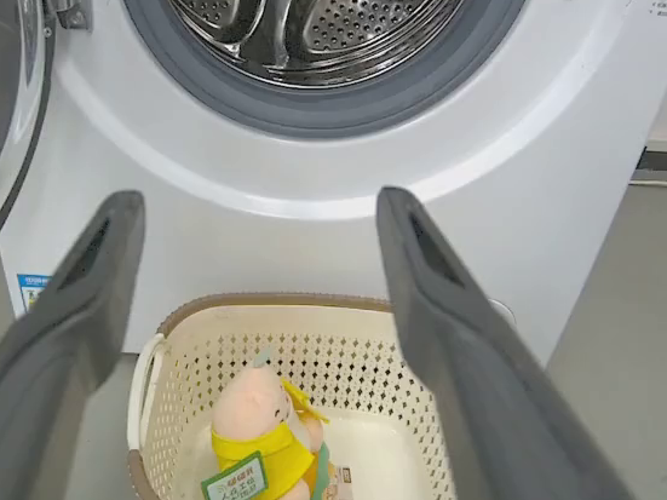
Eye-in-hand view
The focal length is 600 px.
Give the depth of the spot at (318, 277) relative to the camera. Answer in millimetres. 618
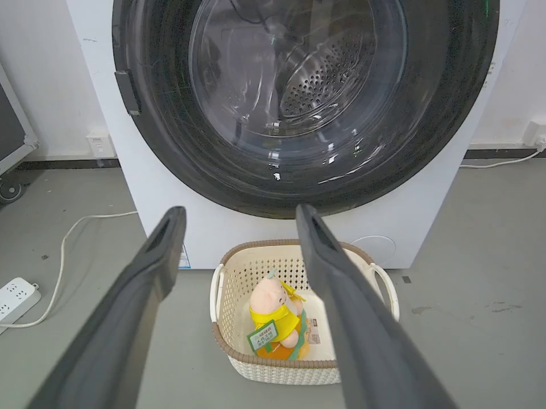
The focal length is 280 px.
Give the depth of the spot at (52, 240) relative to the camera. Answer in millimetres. 800
